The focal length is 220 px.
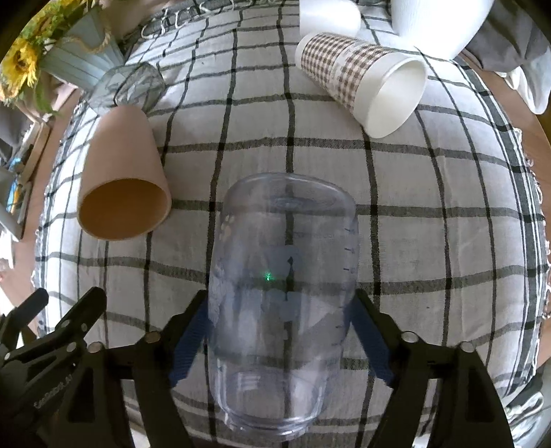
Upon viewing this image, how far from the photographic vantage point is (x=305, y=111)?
0.551ft

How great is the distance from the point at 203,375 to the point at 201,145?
0.186 metres

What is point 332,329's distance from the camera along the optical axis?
0.271 ft

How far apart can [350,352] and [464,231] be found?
0.417 ft

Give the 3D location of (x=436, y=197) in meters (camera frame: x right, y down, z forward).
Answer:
(0.123, -0.022, 0.135)

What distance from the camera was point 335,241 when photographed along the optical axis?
0.087m

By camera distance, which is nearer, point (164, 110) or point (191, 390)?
point (191, 390)

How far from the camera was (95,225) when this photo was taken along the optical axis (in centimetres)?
12.8

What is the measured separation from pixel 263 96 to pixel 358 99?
0.312 ft

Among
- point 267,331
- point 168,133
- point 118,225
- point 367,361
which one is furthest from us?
point 168,133

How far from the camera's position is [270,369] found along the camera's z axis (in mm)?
74

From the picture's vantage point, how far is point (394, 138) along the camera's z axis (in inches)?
5.96

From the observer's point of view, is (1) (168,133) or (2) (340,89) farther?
(1) (168,133)

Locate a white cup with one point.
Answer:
(327,14)

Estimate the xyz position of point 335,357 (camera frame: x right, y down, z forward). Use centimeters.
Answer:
(2.6, 5.9, 8.2)

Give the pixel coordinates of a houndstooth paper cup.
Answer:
(363, 81)

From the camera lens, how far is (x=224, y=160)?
0.549ft

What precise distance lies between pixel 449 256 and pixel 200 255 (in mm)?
185

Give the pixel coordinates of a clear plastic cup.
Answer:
[283,295]

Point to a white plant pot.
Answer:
[438, 16]

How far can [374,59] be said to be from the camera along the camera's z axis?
99 mm
